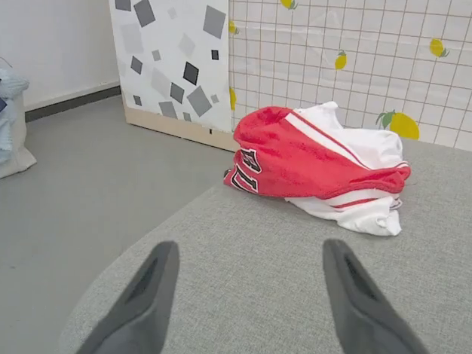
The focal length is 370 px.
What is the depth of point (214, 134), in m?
1.362
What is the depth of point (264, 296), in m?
0.282
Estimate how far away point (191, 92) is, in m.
1.321
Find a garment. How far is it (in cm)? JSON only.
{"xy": [316, 165], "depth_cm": 35.6}
